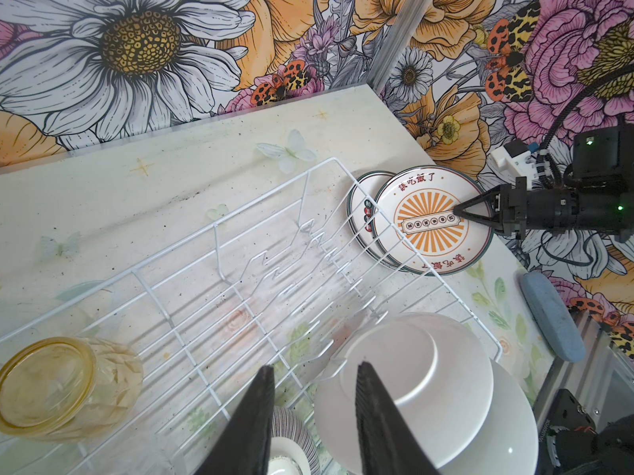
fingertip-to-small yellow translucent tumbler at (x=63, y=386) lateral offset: Left by 18.9 cm
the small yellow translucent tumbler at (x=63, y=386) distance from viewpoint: 20.1 cm
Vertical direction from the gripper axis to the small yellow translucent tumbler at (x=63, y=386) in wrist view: Down
